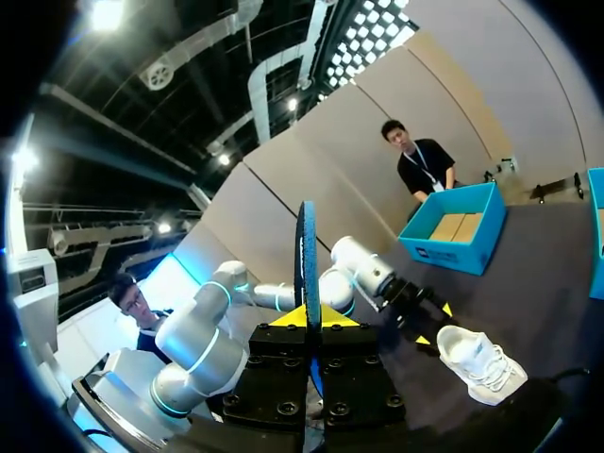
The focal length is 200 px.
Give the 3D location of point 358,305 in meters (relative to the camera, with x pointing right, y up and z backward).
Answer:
(0.199, -0.341, -0.870)

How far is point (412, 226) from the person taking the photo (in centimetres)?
78.9

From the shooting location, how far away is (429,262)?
0.691 metres

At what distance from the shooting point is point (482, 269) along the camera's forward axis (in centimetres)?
44.6

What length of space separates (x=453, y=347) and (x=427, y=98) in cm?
223.6

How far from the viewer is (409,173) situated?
4.967 feet

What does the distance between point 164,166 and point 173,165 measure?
30.8cm

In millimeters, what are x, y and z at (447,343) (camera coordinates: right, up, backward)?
(304, -255, -329)

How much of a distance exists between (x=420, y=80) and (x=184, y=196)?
6.727 meters

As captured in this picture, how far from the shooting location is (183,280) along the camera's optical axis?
1.528 metres

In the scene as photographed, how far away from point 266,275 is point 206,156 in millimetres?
5224

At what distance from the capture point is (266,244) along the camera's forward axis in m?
1.795

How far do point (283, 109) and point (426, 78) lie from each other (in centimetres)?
495.3

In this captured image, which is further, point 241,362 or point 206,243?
point 206,243

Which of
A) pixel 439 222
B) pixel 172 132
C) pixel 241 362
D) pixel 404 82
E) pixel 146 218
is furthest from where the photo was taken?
pixel 146 218

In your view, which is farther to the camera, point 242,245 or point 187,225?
point 187,225

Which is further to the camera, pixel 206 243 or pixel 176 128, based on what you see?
pixel 176 128

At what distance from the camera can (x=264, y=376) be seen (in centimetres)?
6.1

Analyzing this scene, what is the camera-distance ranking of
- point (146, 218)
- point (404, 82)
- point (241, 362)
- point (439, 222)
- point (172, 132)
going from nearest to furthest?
point (241, 362) → point (439, 222) → point (404, 82) → point (172, 132) → point (146, 218)

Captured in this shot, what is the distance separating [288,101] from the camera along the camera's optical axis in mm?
5166

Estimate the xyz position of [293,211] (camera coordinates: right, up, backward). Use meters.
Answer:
(-0.192, 0.173, -1.687)

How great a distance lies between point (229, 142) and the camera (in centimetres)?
530.4

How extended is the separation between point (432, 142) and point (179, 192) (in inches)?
262.13
